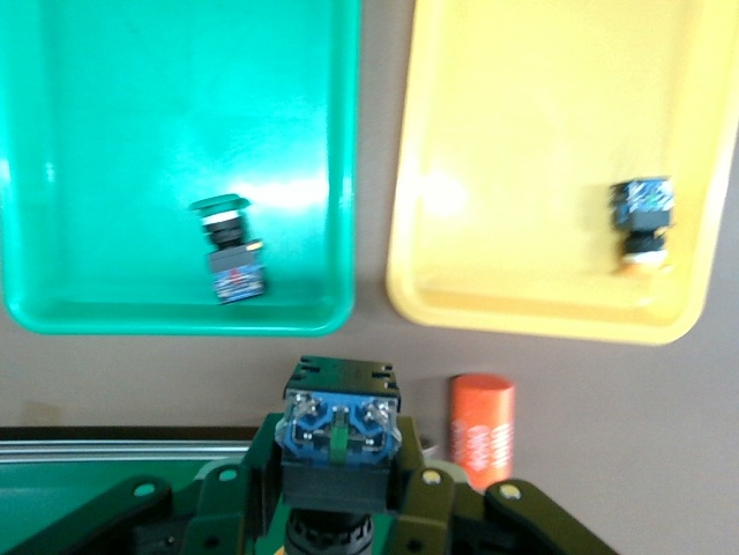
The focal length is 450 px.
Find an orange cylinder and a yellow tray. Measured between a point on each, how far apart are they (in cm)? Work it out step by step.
Orange cylinder: pixel (483, 398), depth ≈ 34.6 cm
Yellow tray: pixel (543, 103), depth ≈ 36.4 cm
Gap across the image ≈ 24.2 cm
Depth gap = 36.4 - 34.6 = 1.8 cm
Distance = sqrt(gap across the image^2 + depth gap^2) = sqrt(24.2^2 + 1.8^2) = 24.3 cm
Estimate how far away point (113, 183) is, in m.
0.341
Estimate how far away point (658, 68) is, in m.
0.370
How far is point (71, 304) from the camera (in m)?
0.343
